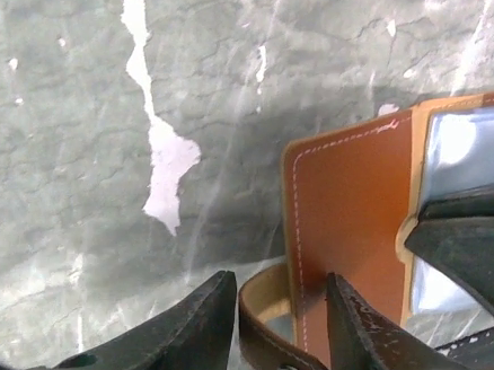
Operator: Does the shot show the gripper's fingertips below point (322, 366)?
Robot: No.
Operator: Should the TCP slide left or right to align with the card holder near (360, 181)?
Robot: I'm going with right.
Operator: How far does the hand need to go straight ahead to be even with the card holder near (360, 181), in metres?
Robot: Roughly 0.033 m ahead of the tips.
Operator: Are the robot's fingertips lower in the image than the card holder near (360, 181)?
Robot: Yes.
